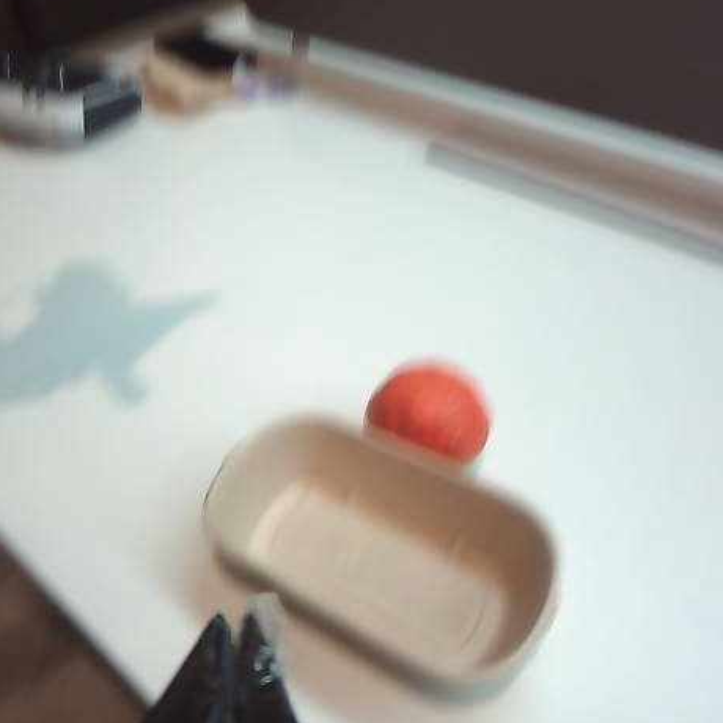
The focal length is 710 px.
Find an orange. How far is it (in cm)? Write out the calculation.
Location: (426, 411)
Endpoints: (383, 382), (487, 431)
Apparent span = sqrt((487 - 383)**2 + (431 - 382)**2) = 115 px
Actual span ~ 6.9 cm
Depth = focal length * actual span / apparent span = 710 * 6.9 / 115 = 42.6 cm
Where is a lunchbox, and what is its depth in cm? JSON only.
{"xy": [384, 558], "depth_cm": 41.8}
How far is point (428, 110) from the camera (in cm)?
87.0
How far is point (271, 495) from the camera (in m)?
0.44
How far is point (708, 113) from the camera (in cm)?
68.4
